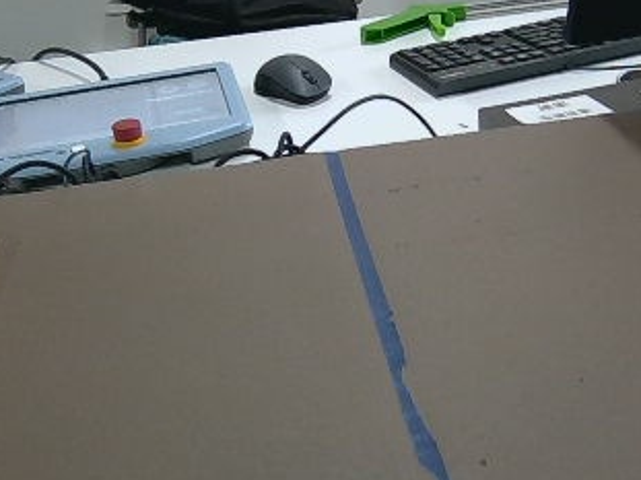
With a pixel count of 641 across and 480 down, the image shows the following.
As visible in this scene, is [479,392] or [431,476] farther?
[479,392]

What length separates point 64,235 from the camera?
0.62 m

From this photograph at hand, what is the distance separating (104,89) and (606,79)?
0.57 meters

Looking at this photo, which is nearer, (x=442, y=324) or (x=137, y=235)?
(x=442, y=324)

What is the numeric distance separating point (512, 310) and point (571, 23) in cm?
33.8

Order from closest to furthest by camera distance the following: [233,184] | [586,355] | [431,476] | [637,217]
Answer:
1. [431,476]
2. [586,355]
3. [637,217]
4. [233,184]

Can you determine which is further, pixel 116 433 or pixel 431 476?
pixel 116 433

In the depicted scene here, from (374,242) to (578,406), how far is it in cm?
18.5

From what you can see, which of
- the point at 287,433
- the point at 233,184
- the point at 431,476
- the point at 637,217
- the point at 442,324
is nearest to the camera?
the point at 431,476

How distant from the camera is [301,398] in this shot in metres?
0.46

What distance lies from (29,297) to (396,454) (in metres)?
0.25

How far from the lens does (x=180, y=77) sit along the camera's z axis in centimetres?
110.6

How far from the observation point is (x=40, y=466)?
1.410 ft

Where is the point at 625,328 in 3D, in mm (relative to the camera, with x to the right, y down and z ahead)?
(152, 44, 480)

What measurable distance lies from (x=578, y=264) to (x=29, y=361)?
0.30m

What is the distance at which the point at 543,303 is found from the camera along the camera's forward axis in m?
0.51

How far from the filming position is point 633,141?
673mm

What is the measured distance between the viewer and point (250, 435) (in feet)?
1.43

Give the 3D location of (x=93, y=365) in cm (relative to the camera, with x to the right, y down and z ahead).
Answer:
(-11.6, 6.4, 49.4)

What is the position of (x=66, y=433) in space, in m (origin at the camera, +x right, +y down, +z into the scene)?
(-0.118, 0.090, 0.448)

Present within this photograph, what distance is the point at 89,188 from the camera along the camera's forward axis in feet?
2.23

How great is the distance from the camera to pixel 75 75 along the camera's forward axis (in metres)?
1.20

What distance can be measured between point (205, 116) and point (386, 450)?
2.066 ft
